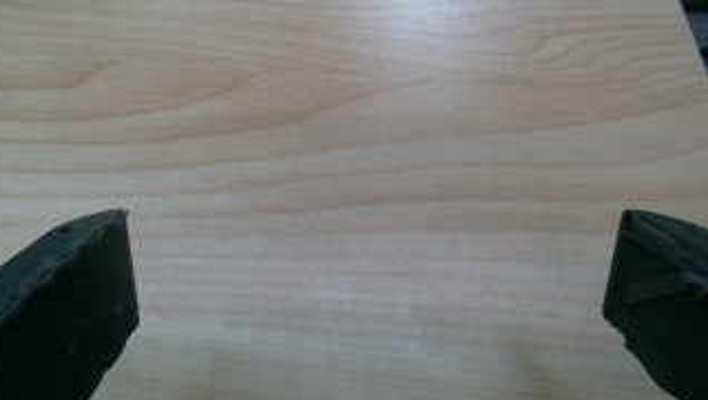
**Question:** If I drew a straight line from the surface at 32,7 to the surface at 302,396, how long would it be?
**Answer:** 17.9 cm

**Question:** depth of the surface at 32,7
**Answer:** 17.9 cm

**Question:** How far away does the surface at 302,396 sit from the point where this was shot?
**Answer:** 11.0 cm

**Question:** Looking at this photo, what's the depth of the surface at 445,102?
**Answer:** 15.3 cm

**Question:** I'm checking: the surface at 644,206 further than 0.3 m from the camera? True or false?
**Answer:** False

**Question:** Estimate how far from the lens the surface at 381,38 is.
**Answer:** 16.8 cm

